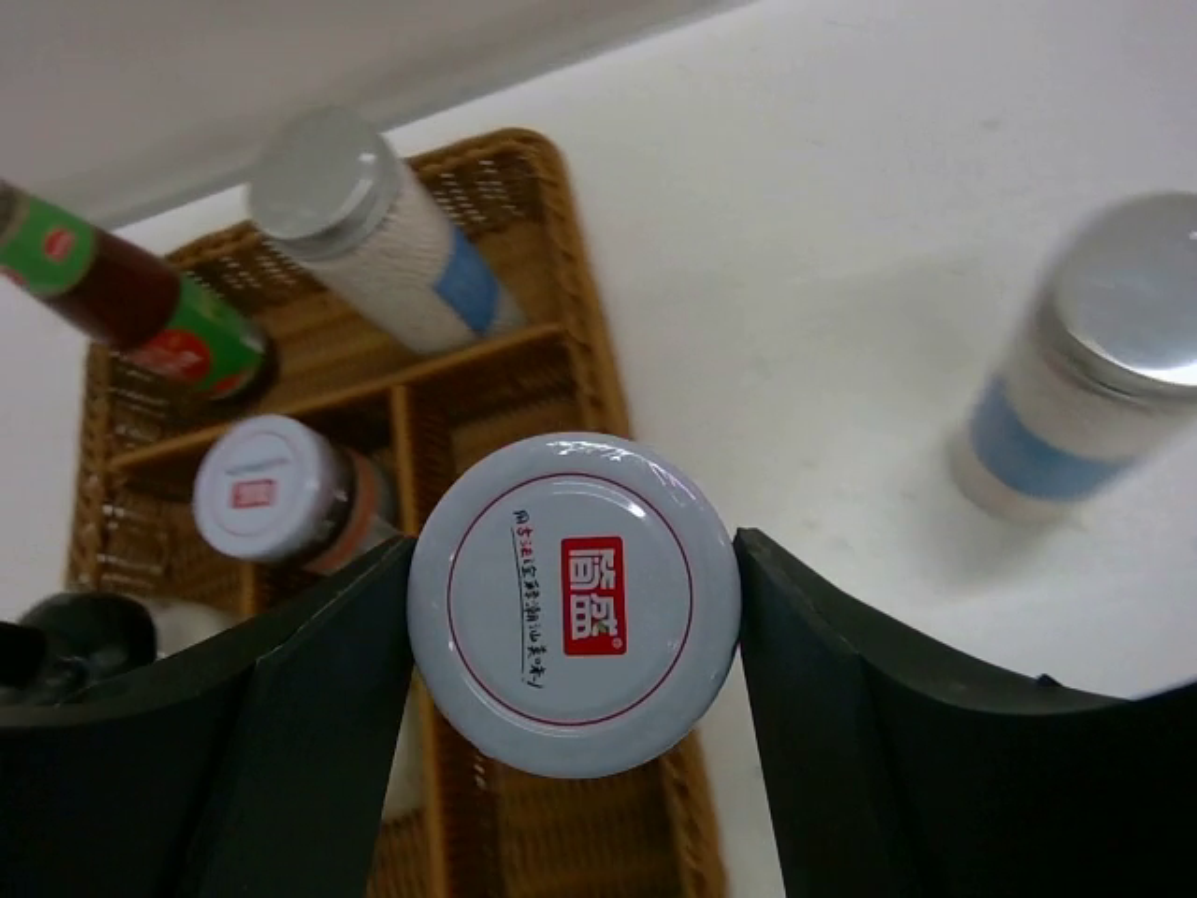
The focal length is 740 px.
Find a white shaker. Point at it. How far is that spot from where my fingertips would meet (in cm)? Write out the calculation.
Where the fingertips would meet: at (577, 551), depth: about 14.9 cm
White shaker: at (339, 204), depth: about 26.4 cm
Ahead = object depth - fingertip depth = 26.4 - 14.9 = 11.5 cm
Right of the fingertips: about -9.0 cm
Down from the fingertips: about -11.0 cm
Distance = sqrt(ahead^2 + right^2 + down^2) = sqrt(11.5^2 + (-9.0)^2 + (-11.0)^2) = 18.3 cm
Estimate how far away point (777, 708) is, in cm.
11.0
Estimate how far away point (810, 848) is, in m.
0.09
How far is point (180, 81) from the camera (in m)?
0.49
